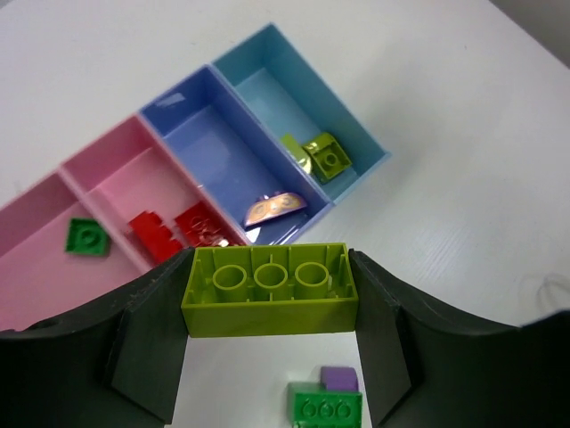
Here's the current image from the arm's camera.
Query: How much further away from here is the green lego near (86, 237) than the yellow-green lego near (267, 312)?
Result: The green lego near (86, 237) is farther by 186mm.
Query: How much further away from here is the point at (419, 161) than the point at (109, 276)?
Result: The point at (419, 161) is farther by 75mm.
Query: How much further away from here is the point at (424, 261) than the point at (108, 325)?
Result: The point at (424, 261) is farther by 305mm.
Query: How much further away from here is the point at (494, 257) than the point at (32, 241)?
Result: The point at (494, 257) is farther by 76mm.
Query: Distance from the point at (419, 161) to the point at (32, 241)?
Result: It's about 404mm.
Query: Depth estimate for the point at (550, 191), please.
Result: I'd estimate 421mm.
